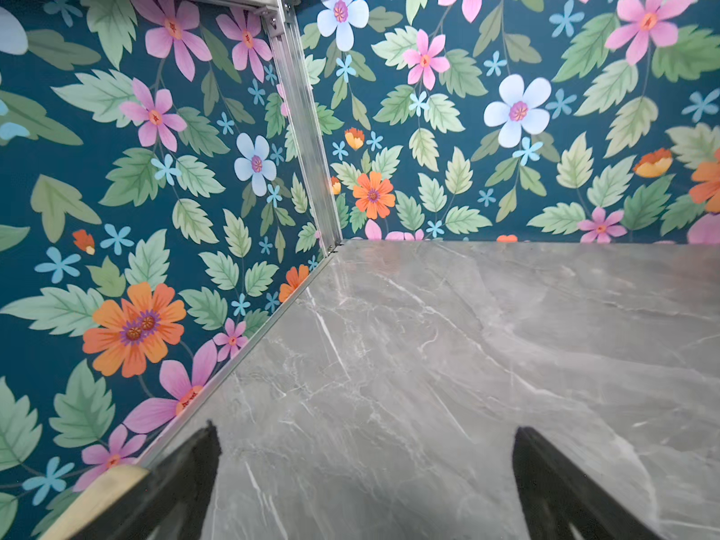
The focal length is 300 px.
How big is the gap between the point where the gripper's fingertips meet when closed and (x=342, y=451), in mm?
188

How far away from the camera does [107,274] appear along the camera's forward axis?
0.317m

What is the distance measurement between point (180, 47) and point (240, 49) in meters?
0.092

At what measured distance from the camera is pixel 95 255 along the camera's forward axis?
12.09 inches

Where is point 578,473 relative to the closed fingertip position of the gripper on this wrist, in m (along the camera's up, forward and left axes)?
(0.005, -0.025, -0.049)

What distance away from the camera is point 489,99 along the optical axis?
0.428 meters

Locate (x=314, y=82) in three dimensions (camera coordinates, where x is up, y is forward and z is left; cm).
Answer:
(29.3, 50.9, 7.5)

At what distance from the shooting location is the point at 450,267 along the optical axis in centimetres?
46.0

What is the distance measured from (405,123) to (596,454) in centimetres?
45.4

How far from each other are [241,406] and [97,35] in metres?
0.361

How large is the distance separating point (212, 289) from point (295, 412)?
21.1 centimetres

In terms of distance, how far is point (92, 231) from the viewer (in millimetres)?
304

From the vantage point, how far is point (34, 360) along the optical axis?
10.84 inches

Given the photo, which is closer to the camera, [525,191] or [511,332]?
[511,332]

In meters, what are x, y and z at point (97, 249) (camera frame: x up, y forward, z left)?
(0.020, 0.309, 0.259)

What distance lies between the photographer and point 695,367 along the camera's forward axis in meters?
0.252

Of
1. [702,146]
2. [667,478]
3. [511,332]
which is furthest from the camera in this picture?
[702,146]

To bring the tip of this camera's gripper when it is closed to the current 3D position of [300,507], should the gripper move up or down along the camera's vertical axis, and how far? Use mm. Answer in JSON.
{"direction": "down", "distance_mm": 116}

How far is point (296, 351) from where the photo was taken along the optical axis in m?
0.372

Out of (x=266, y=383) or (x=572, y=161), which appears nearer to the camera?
(x=266, y=383)

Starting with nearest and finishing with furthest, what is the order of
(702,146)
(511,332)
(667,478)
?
(667,478) → (511,332) → (702,146)

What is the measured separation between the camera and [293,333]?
404mm

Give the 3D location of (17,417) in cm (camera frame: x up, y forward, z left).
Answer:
(-11.9, 26.9, 29.4)

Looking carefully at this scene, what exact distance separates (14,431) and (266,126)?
0.426 m

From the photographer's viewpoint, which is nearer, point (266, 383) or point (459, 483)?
point (459, 483)

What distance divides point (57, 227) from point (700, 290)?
2.150ft

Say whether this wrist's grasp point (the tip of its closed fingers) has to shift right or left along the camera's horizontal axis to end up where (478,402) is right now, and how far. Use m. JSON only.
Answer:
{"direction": "right", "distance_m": 0.102}
